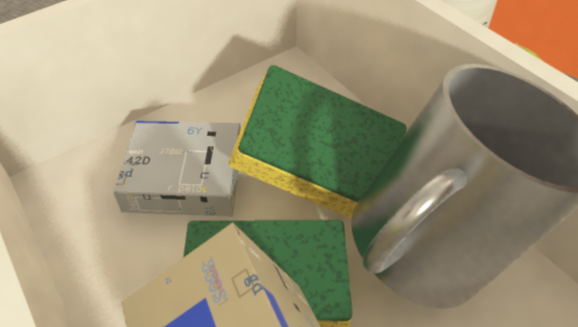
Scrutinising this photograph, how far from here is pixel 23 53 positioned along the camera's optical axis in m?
0.34

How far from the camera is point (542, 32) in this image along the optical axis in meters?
1.97

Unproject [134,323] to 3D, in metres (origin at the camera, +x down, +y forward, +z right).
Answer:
(0.072, 0.240, -0.070)

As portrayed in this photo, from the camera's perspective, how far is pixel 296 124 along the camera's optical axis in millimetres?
346

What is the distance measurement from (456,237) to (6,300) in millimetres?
201

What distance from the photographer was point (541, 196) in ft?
0.76

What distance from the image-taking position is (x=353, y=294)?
0.34 metres

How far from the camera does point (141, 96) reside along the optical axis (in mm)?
430

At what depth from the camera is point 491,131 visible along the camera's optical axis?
0.31 metres

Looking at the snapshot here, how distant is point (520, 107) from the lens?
0.968 ft

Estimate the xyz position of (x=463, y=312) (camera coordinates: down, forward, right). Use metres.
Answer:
(0.090, 0.335, 0.105)

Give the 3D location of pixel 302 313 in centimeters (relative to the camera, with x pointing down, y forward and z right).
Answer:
(7.2, 26.2, 0.6)

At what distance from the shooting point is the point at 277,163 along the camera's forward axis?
0.33m
